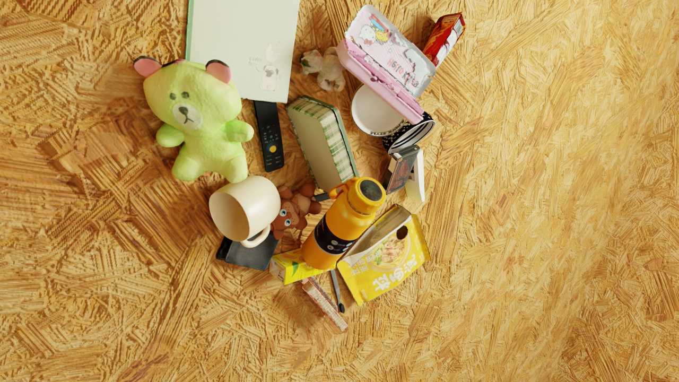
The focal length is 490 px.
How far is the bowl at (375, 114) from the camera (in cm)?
98.1
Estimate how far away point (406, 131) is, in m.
1.022
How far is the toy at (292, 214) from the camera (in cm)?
91.9
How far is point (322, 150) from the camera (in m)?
0.884
